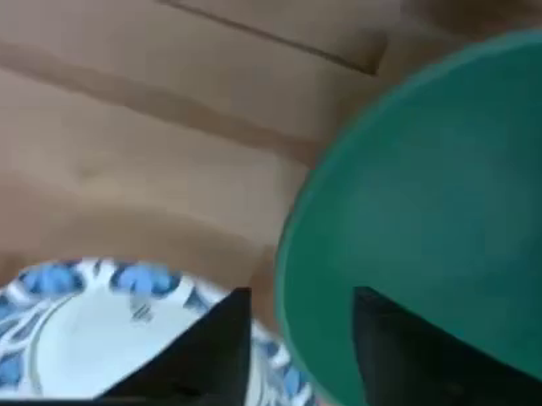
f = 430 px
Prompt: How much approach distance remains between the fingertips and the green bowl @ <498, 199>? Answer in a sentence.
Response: In the gripper's forward direction, the gap from the tips to the green bowl @ <498, 199> measures 3.2 inches.

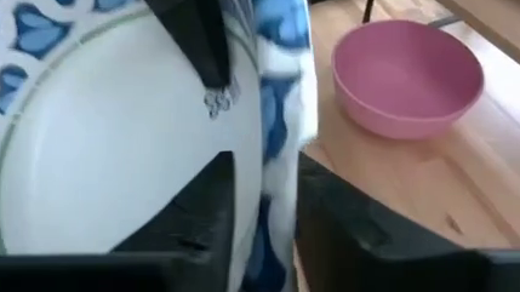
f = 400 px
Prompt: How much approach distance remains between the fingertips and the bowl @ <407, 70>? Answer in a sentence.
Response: In the gripper's forward direction, the gap from the tips to the bowl @ <407, 70> measures 13.9 inches.

